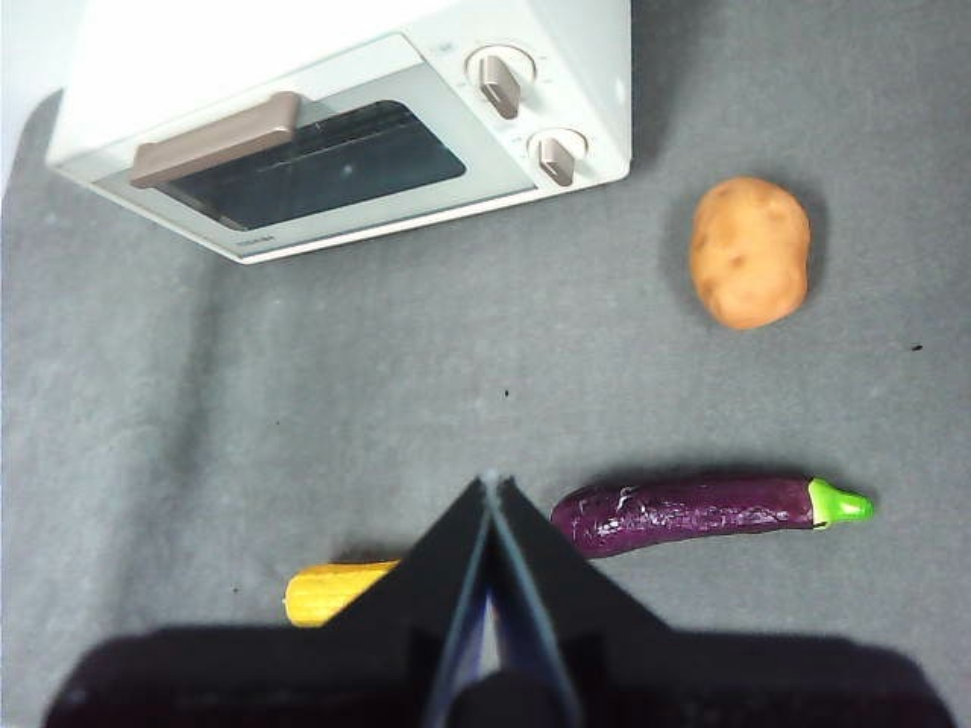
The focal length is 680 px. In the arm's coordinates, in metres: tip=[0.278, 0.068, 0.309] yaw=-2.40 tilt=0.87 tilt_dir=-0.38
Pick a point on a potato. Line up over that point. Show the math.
Potato: pixel (750, 238)
Where the gripper would land: (740, 595)
Gap right in the image ~ 0.038 m
Gap up in the image ~ 0.181 m
Image right, in the arm's axes = (cos(yaw), sin(yaw)) = (cos(-2.40), sin(-2.40)) = (-0.737, -0.675)
Image up, in the arm's axes = (-sin(yaw), cos(yaw)) = (0.675, -0.737)
Move = gap right * image right + gap up * image up = 0.038 * (-0.737, -0.675) + 0.181 * (0.675, -0.737) = (0.094, -0.159) m
Goal = tip + move = (0.278, 0.068) + (0.094, -0.159) = (0.372, -0.091) m
Length of the move = sqrt(0.094**2 + (-0.159)**2) = 0.185 m
Lined up before moving (within 0.02 m)? 0.185 >= 0.02, so no
